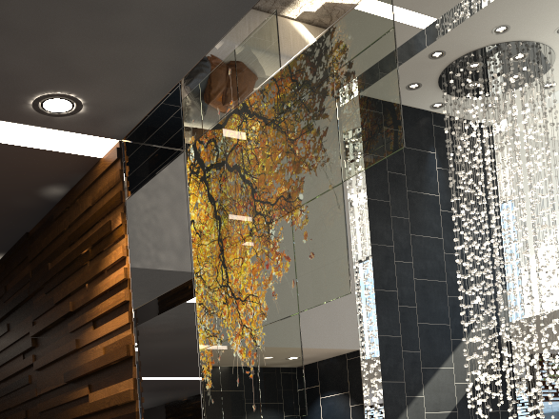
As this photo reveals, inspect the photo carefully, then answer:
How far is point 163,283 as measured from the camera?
3.57 meters

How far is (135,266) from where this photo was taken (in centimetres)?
352

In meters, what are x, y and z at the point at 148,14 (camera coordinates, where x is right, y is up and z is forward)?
(-0.42, 0.59, 2.84)

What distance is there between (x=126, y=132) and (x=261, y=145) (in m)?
1.55

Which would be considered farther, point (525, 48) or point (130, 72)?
point (525, 48)

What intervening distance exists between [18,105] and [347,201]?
7203 mm

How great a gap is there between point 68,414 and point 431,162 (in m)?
8.09

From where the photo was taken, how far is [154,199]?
368cm

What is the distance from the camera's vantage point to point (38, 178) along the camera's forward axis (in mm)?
3974

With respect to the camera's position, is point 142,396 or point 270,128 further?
point 270,128

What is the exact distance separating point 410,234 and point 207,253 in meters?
5.63

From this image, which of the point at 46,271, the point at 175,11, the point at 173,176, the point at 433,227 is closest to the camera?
the point at 175,11

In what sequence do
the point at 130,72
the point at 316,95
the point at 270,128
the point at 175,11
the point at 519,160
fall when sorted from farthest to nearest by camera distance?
the point at 519,160 > the point at 270,128 > the point at 316,95 > the point at 130,72 > the point at 175,11

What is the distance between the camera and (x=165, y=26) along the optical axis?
2.91 metres

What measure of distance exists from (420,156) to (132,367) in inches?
326

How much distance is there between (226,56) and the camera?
313 cm

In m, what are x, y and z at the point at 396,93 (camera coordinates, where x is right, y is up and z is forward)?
(0.53, 0.50, 4.13)

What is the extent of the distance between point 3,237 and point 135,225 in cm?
148

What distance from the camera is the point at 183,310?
3580 mm

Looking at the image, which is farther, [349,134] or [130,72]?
[349,134]

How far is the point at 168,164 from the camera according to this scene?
377cm

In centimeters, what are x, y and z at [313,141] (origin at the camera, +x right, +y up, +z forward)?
(18, 34, 463)

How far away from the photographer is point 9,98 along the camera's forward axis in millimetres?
3240
